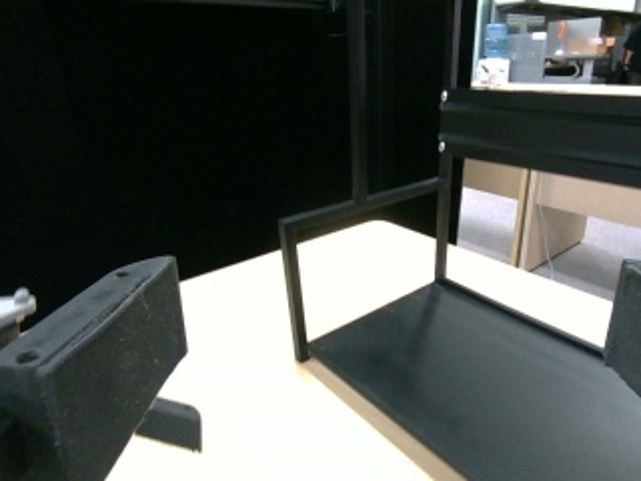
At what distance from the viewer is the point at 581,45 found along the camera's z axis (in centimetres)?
491.4

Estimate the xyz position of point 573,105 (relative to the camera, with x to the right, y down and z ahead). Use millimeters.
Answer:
(182, -97, 299)

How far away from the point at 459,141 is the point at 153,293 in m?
0.359

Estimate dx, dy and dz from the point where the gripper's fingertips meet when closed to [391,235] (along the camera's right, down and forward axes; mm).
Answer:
(87, -14, 517)

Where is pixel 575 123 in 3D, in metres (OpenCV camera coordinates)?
(0.185, -0.085, 0.301)

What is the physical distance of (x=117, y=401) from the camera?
2.86 inches

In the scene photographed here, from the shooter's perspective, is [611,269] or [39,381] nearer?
[39,381]

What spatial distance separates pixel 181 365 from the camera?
1.266ft

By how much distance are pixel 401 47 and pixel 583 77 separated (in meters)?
4.844

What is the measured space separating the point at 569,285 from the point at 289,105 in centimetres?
129.2

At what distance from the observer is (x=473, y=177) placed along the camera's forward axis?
178.7 centimetres

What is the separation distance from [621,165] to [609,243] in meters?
2.074

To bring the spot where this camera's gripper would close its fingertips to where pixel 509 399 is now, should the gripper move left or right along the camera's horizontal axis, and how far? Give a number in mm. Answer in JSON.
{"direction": "right", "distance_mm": 117}

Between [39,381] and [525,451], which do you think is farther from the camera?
[525,451]

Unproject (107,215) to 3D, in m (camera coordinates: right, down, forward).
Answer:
(-0.622, -0.073, 1.321)

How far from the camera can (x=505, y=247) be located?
2035 millimetres

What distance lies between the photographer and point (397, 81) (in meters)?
1.364

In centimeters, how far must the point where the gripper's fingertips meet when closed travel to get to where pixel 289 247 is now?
22.2

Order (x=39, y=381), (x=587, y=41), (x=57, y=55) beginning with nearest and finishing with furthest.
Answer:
(x=39, y=381)
(x=57, y=55)
(x=587, y=41)

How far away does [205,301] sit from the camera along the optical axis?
19.12 inches

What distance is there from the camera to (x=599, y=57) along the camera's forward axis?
477.5 cm

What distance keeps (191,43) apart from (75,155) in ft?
1.528

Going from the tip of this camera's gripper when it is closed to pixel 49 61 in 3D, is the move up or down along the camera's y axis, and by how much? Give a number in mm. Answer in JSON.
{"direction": "up", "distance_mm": 455}

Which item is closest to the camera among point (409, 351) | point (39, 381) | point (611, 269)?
point (39, 381)

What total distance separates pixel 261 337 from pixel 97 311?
0.353 m

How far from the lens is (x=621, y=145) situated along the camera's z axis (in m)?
0.280

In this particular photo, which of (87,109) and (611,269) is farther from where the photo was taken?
(611,269)
